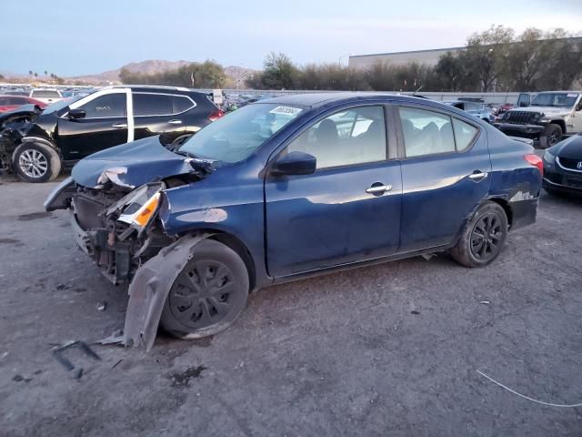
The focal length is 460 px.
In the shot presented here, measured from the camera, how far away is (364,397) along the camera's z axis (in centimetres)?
276

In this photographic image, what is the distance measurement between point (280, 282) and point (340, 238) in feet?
1.99

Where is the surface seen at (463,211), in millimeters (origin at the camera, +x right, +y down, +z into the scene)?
(1641, -65, 4383)

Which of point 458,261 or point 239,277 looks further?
point 458,261

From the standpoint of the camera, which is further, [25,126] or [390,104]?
[25,126]

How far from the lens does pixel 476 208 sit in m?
4.48

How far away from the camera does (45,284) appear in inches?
166

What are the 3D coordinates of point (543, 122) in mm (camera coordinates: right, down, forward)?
(8280, -3148, 15102)

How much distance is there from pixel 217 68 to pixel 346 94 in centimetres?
6753

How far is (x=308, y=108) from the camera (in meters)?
3.77

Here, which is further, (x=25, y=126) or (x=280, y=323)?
(x=25, y=126)

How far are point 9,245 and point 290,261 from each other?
360 cm

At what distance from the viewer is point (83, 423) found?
2.50 m

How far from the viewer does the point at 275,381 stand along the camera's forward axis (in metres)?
2.89

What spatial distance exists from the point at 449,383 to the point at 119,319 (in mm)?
2457

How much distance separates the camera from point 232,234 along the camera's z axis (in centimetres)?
333

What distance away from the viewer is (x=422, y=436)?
246cm

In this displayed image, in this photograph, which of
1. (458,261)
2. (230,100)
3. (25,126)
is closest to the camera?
(458,261)

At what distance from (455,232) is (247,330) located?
7.36 feet

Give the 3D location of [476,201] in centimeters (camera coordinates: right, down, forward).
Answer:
(178, -16, 443)

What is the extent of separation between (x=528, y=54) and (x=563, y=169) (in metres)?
42.9

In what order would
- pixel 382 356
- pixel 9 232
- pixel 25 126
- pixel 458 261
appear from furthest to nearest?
pixel 25 126 → pixel 9 232 → pixel 458 261 → pixel 382 356

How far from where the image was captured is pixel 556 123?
1548cm
